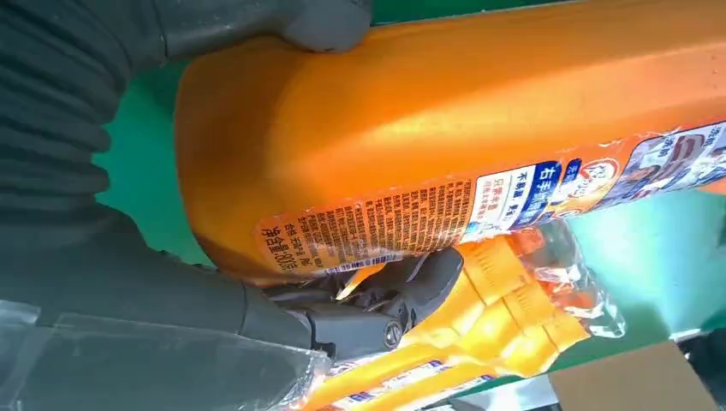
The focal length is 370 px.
Is distance camera to the spot at [383, 127] smaller than 6 cm? Return a boolean. Answer: False
Is distance camera to the spot at [488, 94] smaller than 4.8 cm? Return a boolean. Answer: False
Is distance camera to the spot at [145, 199] smaller than 30 cm? Return a boolean. Answer: True
Is distance camera to the spot at [426, 83] smaller than 20 cm? Return a boolean. Answer: True
Is distance camera to the spot at [312, 118] smaller than 20 cm? Return a boolean. Answer: True
Tell me the distance between the camera and the spot at [330, 135]. In cm, please. Answer: 9.1
